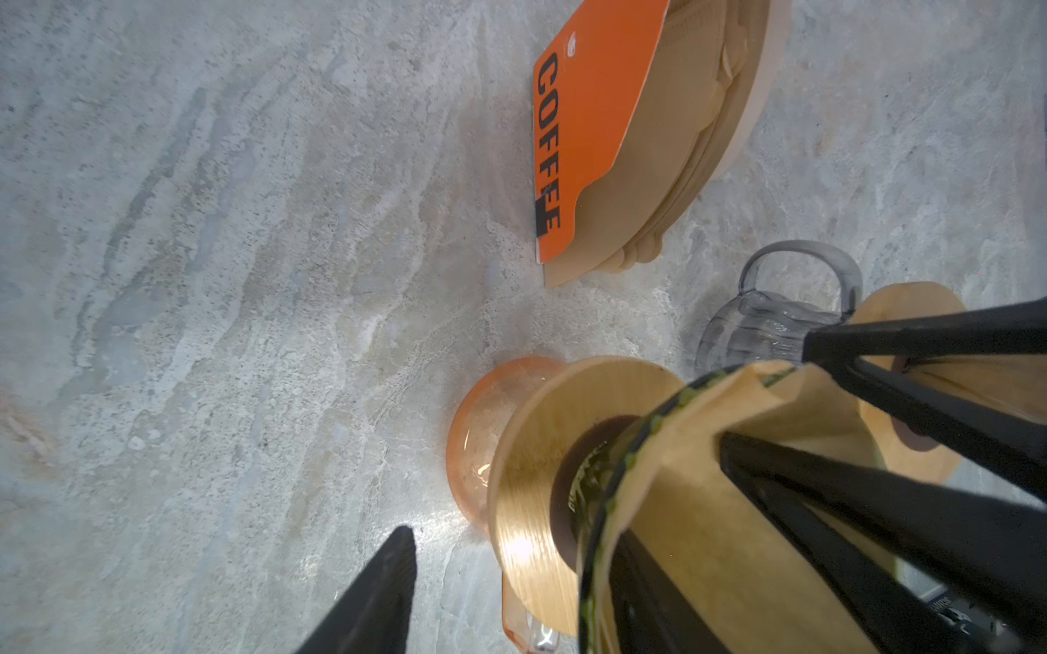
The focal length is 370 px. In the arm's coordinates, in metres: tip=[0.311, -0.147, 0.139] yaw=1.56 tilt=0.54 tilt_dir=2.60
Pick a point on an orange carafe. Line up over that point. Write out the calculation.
Orange carafe: at (470, 442)
Where the gripper would land: (484, 495)
Gap right in the image: about 0.013 m, ignoring height (the point only appears left of the landing spot because of the viewpoint)
Gap up in the image: about -0.010 m, ignoring height (the point only appears above the landing spot because of the viewpoint)
Image right, in the arm's axes = (cos(yaw), sin(yaw)) = (cos(1.56), sin(1.56)) = (0.011, 1.000)
Image up, in the arm's axes = (-sin(yaw), cos(yaw)) = (-1.000, 0.011)
Move = gap right * image right + gap up * image up = 0.013 * (0.011, 1.000) + (-0.010) * (-1.000, 0.011) = (0.010, 0.013) m
New position = tip + move = (0.311, -0.147) + (0.010, 0.013) = (0.321, -0.134) m
Distance to move = sqrt(0.010^2 + 0.013^2) = 0.016 m
Lined up already (within 0.02 m)? 0.016 < 0.02, so yes
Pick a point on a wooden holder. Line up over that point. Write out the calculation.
Wooden holder: at (919, 302)
Where the gripper would land: (484, 495)
Gap right in the image: about 0.215 m
Gap up in the image: about 0.065 m
Image right, in the arm's axes = (cos(yaw), sin(yaw)) = (cos(1.56), sin(1.56)) = (0.011, 1.000)
Image up, in the arm's axes = (-sin(yaw), cos(yaw)) = (-1.000, 0.011)
Move = gap right * image right + gap up * image up = 0.215 * (0.011, 1.000) + 0.065 * (-1.000, 0.011) = (-0.063, 0.216) m
New position = tip + move = (0.311, -0.147) + (-0.063, 0.216) = (0.248, 0.069) m
Distance to move = sqrt((-0.063)^2 + 0.216^2) = 0.225 m
Lined up already (within 0.02 m)? 0.225 >= 0.02, so no
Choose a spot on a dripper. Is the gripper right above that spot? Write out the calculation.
Dripper: at (532, 464)
Where the gripper would land: (484, 495)
Gap right in the image: about 0.017 m
Gap up in the image: about 0.008 m
Image right, in the arm's axes = (cos(yaw), sin(yaw)) = (cos(1.56), sin(1.56)) = (0.011, 1.000)
Image up, in the arm's axes = (-sin(yaw), cos(yaw)) = (-1.000, 0.011)
Move = gap right * image right + gap up * image up = 0.017 * (0.011, 1.000) + 0.008 * (-1.000, 0.011) = (-0.008, 0.017) m
New position = tip + move = (0.311, -0.147) + (-0.008, 0.017) = (0.303, -0.130) m
Distance to move = sqrt((-0.008)^2 + 0.017^2) = 0.019 m
Lined up (within 0.02 m)? 0.019 < 0.02, so yes
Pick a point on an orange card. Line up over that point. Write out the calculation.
Orange card: at (589, 130)
Where the gripper would land: (484, 495)
Gap right in the image: about 0.058 m
Gap up in the image: about 0.141 m
Image right, in the arm's axes = (cos(yaw), sin(yaw)) = (cos(1.56), sin(1.56)) = (0.011, 1.000)
Image up, in the arm's axes = (-sin(yaw), cos(yaw)) = (-1.000, 0.011)
Move = gap right * image right + gap up * image up = 0.058 * (0.011, 1.000) + 0.141 * (-1.000, 0.011) = (-0.140, 0.060) m
New position = tip + move = (0.311, -0.147) + (-0.140, 0.060) = (0.171, -0.087) m
Distance to move = sqrt((-0.140)^2 + 0.060^2) = 0.152 m
Lined up already (within 0.02 m)? 0.152 >= 0.02, so no
